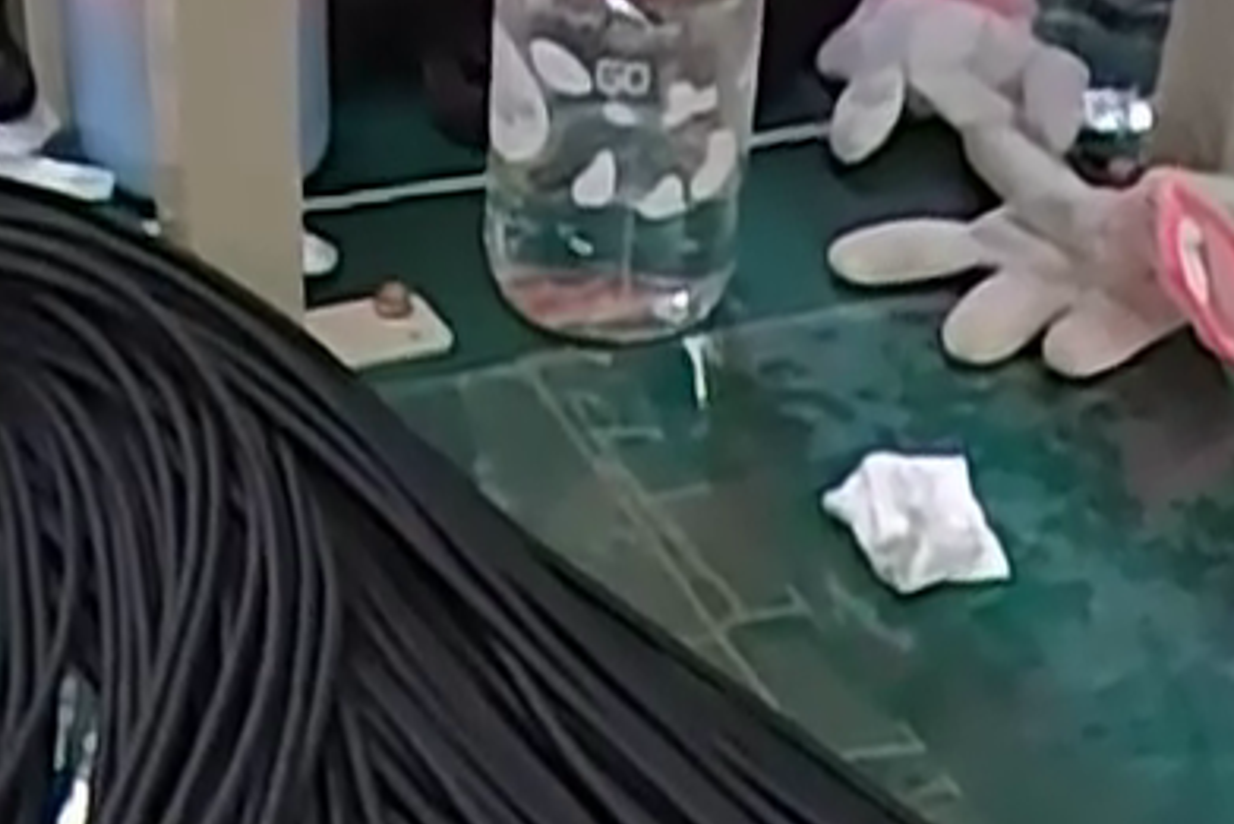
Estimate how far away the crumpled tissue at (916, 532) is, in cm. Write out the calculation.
Endpoints: (821, 499), (1009, 578)
Real size ~ 4.9 cm
Size in pixels = sqrt((1009 - 821)**2 + (578 - 499)**2) = 204 px
Focal length ~ 2250 px
Depth = focal length * real size / size in pixels = 2250 * 4.9 / 204 = 54.0 cm
